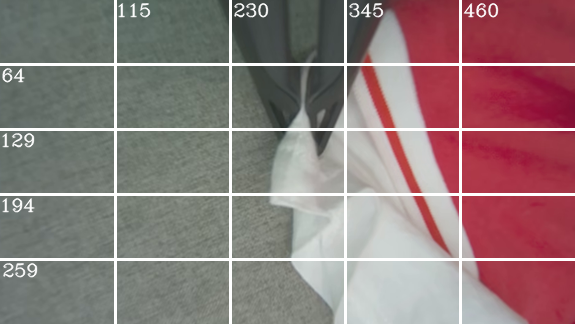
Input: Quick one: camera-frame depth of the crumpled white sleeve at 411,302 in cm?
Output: 9.6 centimeters
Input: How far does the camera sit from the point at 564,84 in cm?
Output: 9.6 centimeters
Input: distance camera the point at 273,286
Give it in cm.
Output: 9.9 centimeters
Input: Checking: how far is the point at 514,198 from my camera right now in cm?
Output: 10.5 centimeters
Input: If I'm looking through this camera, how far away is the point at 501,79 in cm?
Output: 9.7 centimeters
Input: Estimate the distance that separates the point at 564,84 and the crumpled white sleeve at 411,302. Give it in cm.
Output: 9.4 centimeters
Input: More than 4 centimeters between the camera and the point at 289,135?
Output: Yes
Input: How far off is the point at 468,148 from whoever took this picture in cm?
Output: 10.0 centimeters
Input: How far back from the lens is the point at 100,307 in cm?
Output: 9.3 centimeters
